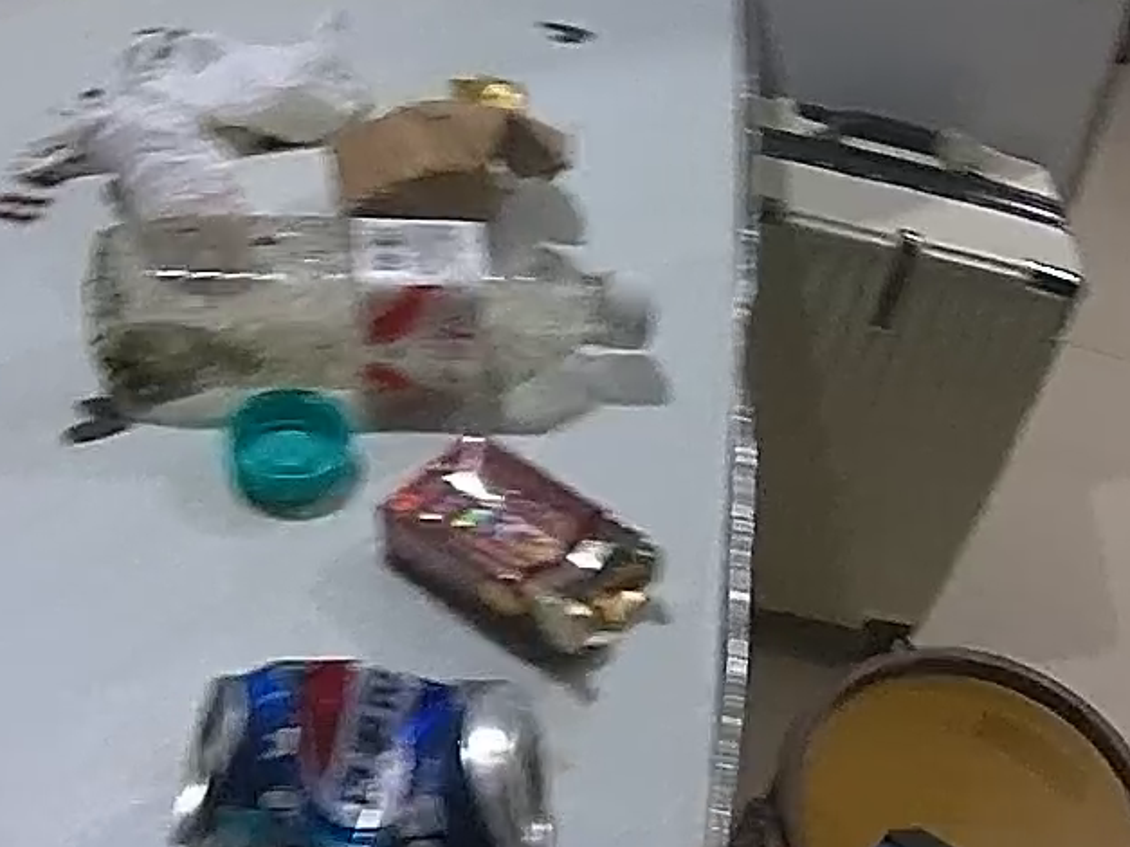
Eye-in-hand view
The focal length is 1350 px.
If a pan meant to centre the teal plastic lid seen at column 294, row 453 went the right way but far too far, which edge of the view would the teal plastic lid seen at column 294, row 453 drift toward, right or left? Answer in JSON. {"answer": "right"}
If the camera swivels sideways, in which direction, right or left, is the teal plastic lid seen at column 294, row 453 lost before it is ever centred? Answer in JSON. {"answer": "right"}
